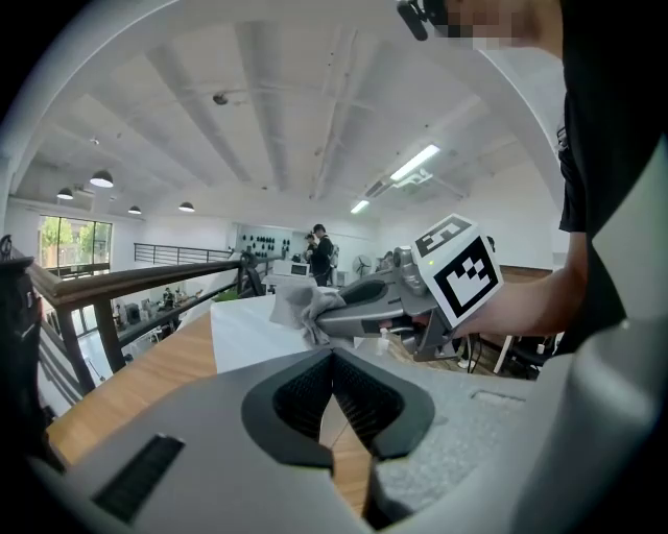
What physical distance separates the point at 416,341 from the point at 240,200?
6.483m

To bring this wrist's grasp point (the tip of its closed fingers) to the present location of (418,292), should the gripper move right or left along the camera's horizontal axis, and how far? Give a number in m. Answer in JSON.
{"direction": "right", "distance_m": 0.071}

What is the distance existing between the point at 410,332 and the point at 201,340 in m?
0.760

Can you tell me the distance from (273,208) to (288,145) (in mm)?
2698

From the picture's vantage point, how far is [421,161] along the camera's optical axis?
2.052 meters

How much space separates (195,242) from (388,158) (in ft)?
21.790

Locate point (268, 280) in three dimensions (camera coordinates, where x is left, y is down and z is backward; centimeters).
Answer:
(104.2, 18.6, -245.7)

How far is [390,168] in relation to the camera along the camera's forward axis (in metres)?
3.204

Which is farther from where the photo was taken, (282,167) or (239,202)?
(239,202)

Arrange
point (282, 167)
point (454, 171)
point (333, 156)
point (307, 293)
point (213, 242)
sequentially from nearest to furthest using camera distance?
1. point (307, 293)
2. point (454, 171)
3. point (333, 156)
4. point (282, 167)
5. point (213, 242)

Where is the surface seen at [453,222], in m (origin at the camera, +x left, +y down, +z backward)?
(-0.119, -0.046, -0.132)

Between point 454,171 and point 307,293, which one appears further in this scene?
point 454,171

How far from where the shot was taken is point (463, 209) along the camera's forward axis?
271.4 centimetres

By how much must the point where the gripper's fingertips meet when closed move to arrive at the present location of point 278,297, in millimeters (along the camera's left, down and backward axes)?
(72, -19, -67)

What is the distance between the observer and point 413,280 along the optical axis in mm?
145

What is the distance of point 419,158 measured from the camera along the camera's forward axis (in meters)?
1.991

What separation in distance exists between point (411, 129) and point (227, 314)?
3412 millimetres

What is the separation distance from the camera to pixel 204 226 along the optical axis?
185.44 inches

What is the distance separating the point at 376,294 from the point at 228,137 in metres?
4.615

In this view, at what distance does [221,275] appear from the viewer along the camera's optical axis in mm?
4133

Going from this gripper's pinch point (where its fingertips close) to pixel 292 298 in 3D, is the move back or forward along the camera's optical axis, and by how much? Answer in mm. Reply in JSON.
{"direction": "forward", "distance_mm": 60}

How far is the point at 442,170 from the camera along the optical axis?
8.619 feet

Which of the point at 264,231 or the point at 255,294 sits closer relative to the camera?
the point at 255,294

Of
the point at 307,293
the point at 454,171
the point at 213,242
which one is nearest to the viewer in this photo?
the point at 307,293

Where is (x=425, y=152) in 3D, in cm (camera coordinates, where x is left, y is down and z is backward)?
(-135.6, -171.1, -183.5)

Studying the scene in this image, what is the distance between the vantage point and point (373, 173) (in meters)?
3.777

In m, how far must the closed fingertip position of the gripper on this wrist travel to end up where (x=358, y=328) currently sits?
0.054
